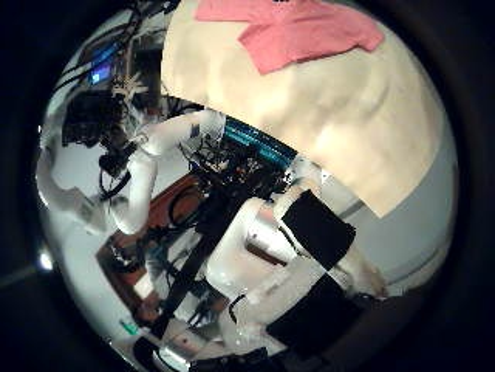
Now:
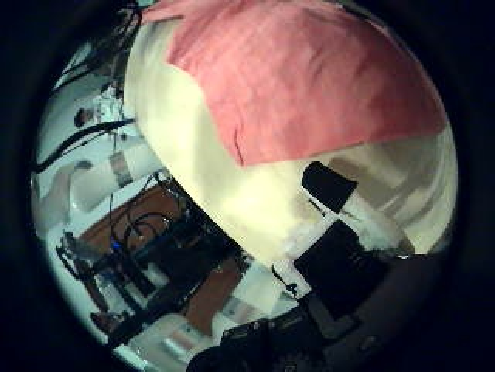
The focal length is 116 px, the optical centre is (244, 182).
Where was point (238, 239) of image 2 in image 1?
[287, 140]
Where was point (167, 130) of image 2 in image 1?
[237, 90]
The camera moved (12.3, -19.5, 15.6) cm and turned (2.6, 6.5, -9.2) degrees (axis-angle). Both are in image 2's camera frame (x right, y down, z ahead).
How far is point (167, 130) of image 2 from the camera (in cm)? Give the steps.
Match in image 1: (237, 90)
Lens distortion: too large to triangulate
Depth by eye ~ 17.0 cm
